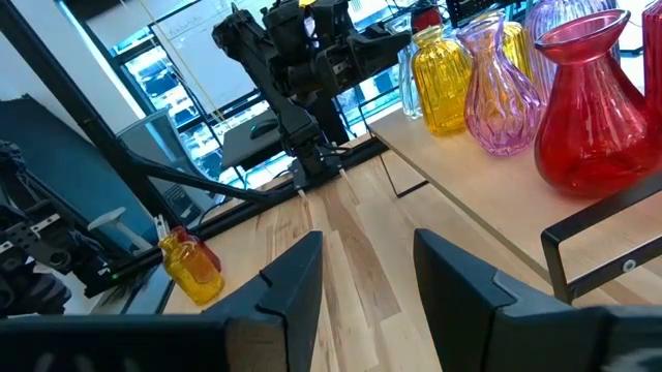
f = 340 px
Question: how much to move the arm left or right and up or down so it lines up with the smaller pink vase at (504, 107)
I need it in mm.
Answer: 125 right; 20 up

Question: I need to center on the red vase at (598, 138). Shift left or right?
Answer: right

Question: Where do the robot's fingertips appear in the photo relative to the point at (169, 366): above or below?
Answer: above

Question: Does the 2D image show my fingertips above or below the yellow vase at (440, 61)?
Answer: below

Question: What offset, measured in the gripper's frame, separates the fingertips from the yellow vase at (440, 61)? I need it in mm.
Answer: 95 right; 56 up; 277 forward

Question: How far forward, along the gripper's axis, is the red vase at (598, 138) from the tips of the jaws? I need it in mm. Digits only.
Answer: 91

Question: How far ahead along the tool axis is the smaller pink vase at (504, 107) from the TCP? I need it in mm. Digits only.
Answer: 184

